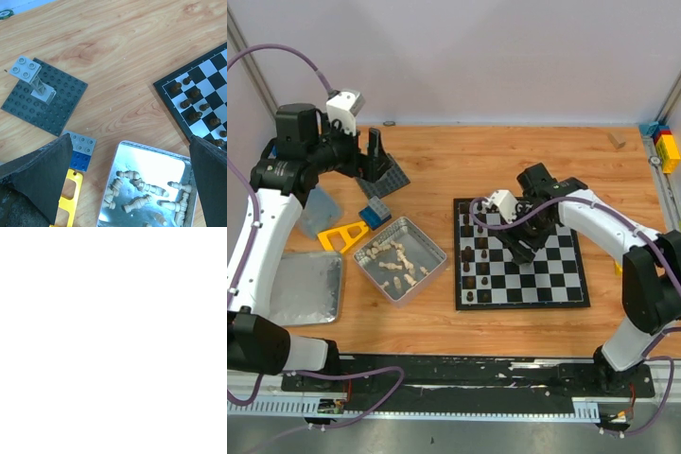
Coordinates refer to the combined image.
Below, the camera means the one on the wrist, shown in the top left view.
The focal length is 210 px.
How far ahead along the tool axis is the small grey brick at pixel <25, 68> from the TCP?
Answer:
156 millimetres
Lateral offset direction of the small grey brick at pixel <25, 68> relative to the TCP: left or right?
Answer:
Left
